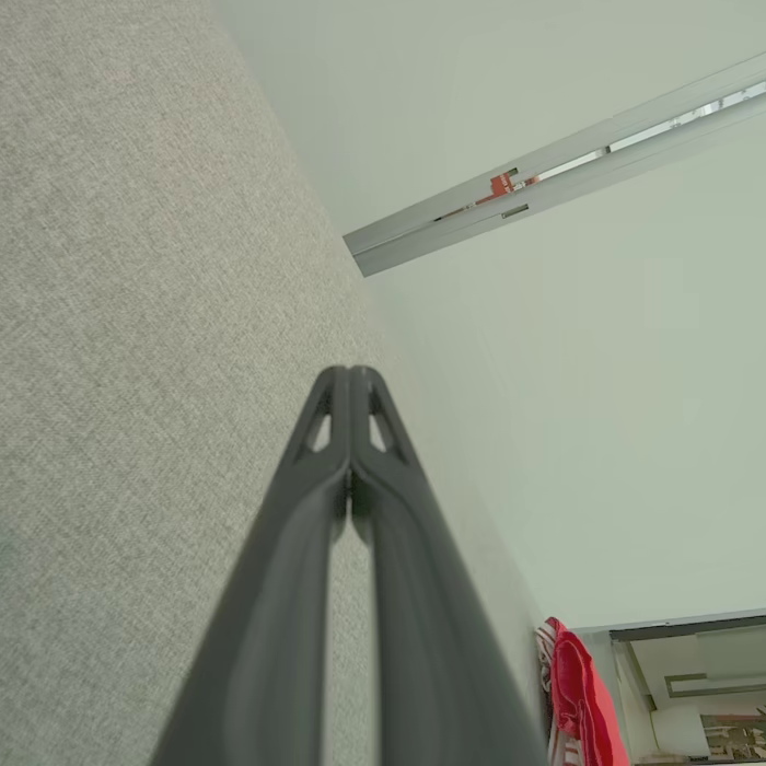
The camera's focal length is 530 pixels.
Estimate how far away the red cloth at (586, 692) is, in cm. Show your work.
True span ≈ 5.3 cm
Opposite edges: (552, 701), (606, 687)
Apparent span = √((606 − 552)² + (701 − 687)²) = 56 px
Depth = focal length × true span ÷ apparent span = 530 × 5.3 ÷ 56 = 50.2 cm
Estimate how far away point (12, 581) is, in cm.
14.4
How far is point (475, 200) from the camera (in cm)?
70.5
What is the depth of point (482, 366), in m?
0.833
